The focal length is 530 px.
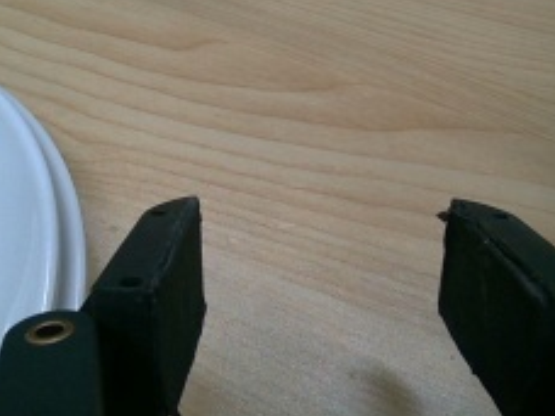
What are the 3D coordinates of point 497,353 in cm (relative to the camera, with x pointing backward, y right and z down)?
(-7.8, 3.3, 2.2)

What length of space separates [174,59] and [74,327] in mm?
142

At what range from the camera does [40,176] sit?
0.12 metres

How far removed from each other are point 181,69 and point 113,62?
0.02 m

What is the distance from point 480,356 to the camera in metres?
0.08

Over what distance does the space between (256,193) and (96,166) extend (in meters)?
0.05

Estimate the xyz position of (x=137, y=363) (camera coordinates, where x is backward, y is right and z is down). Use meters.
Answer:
(-0.069, -0.018, 0.020)

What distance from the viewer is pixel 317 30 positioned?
20.6cm

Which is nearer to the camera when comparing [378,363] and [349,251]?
[378,363]

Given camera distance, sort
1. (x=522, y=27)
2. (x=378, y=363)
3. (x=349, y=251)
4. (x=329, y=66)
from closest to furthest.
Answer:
1. (x=378, y=363)
2. (x=349, y=251)
3. (x=329, y=66)
4. (x=522, y=27)

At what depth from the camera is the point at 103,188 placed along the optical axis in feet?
0.49

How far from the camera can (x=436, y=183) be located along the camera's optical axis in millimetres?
157

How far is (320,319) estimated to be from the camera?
126mm

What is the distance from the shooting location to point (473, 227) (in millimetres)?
86

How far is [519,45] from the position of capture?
0.680ft

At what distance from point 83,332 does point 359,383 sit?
0.235 ft

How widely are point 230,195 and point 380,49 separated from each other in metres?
0.09

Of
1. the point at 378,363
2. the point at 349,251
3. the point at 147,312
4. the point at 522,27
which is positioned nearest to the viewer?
the point at 147,312

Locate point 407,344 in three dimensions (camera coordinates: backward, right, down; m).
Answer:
(-0.123, 0.030, 0.032)

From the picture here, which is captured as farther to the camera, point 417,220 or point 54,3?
point 54,3

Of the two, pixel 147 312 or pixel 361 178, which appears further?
pixel 361 178

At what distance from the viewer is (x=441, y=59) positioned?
19.8 cm

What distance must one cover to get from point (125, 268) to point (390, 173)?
0.10 metres
